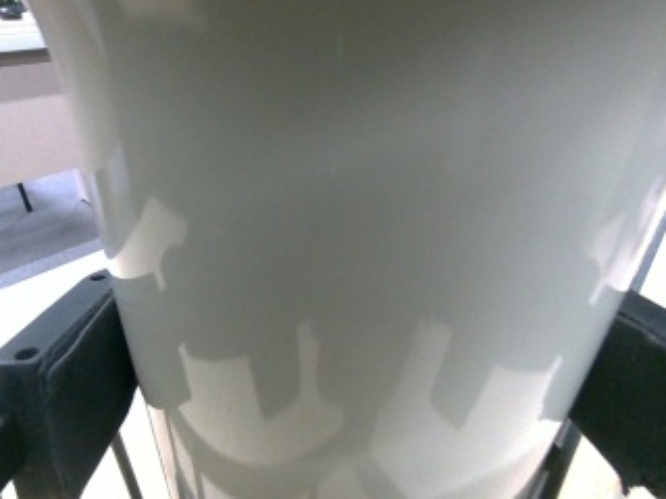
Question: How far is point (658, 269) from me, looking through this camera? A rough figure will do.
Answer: roughly 35 cm

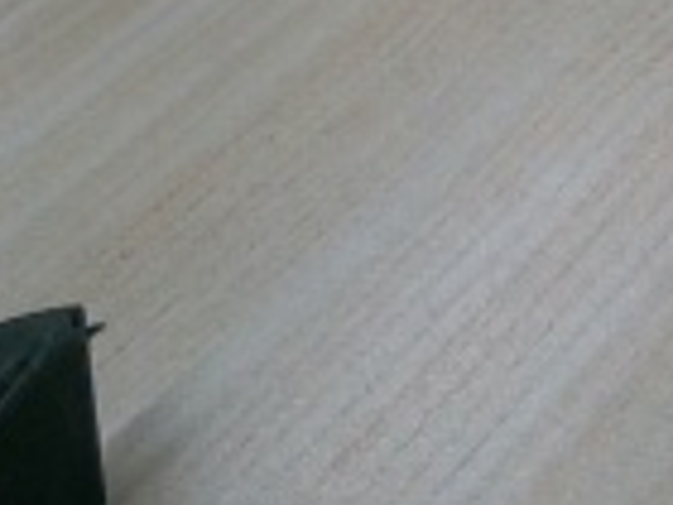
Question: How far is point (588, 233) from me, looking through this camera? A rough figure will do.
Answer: roughly 12 cm

